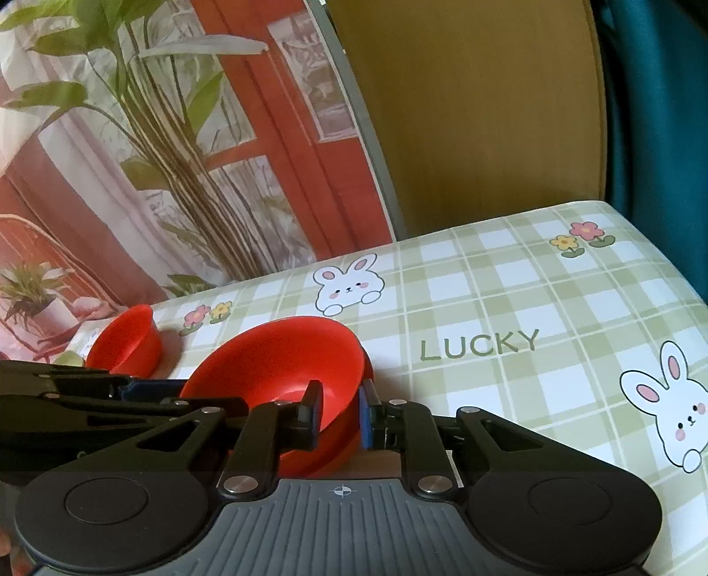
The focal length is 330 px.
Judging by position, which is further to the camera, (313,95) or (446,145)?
(446,145)

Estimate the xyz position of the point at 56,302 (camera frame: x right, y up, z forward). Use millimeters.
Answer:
(-611, 12, 520)

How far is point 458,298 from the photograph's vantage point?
0.280 m

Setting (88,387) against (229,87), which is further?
(229,87)

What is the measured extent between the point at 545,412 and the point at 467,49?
14.92 inches

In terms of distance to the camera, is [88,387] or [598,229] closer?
[88,387]

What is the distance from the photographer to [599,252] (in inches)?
9.90

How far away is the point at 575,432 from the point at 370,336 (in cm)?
18.3

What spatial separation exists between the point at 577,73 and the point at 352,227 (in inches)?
14.01

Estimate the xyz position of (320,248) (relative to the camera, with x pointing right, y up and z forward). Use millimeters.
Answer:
(-26, 80, 438)

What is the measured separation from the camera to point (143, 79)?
0.261m

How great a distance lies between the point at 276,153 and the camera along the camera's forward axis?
1.133 ft

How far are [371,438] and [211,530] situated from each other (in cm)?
6.4

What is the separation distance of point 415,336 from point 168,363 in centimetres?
28.3

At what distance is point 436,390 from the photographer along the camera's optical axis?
8.83 inches

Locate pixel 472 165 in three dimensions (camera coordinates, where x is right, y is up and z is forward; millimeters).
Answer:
(176, 188, 383)

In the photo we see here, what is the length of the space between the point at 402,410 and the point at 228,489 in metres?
0.058

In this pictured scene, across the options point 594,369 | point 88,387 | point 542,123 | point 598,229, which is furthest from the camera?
point 542,123

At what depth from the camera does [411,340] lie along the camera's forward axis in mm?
264

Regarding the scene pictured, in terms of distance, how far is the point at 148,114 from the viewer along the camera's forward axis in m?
0.294

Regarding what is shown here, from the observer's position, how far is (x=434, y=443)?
72mm

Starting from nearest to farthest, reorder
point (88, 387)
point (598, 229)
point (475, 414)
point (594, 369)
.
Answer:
point (475, 414), point (88, 387), point (594, 369), point (598, 229)

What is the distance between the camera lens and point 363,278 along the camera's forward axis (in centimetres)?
34.8
